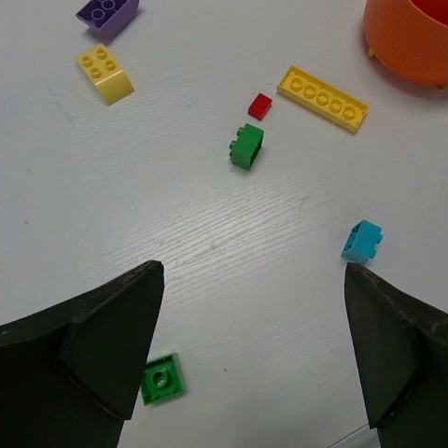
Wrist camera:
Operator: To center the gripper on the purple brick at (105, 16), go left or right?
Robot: Left, that's it.
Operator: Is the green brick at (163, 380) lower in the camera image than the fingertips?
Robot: Yes.
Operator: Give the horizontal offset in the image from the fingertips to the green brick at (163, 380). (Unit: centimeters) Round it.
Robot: Roughly 8 cm left for the green brick at (163, 380).
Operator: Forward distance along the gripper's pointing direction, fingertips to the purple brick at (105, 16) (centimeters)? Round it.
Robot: I'd say 33 cm.
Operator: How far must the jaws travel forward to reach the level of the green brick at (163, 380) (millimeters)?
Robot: Still 10 mm.
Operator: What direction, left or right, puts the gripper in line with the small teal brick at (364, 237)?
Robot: Right, judging by the image.
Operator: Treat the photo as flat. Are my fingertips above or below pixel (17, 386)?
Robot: The fingertips appear above pixel (17, 386) in the photo.
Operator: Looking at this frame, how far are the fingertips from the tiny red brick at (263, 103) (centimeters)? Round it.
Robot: That's about 28 cm.
